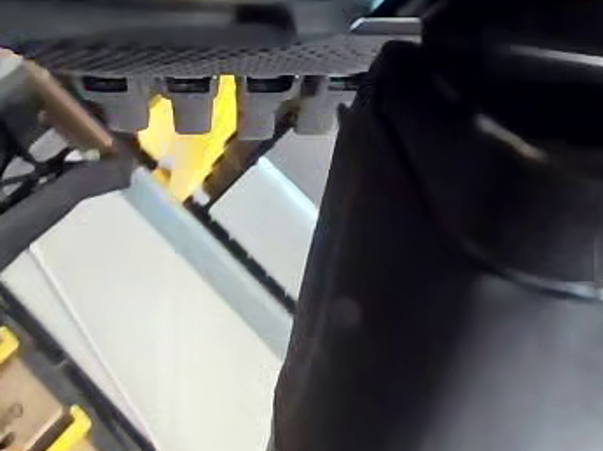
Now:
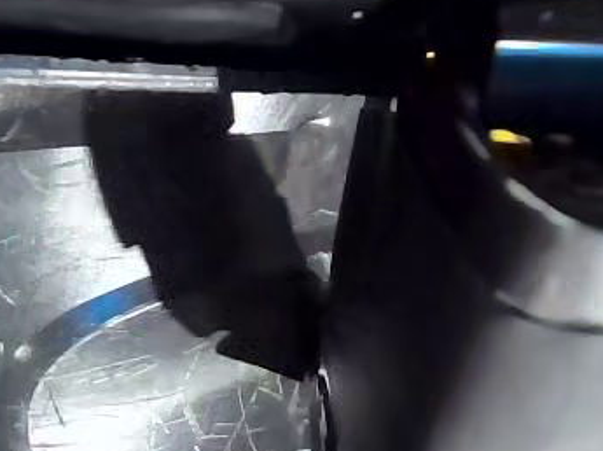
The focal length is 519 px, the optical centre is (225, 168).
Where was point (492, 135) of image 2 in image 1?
moved
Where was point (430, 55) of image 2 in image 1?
moved
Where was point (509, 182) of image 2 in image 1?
on the gripper
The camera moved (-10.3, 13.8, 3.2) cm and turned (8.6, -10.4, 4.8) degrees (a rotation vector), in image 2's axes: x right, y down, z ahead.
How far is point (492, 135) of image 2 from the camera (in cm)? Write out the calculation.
Same point in image 1: it moved, so can't triangulate
Depth by eye ≈ 4.5 cm
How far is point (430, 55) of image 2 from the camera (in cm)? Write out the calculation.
Same point in image 1: it moved, so can't triangulate
Depth by eye ≈ 5.2 cm
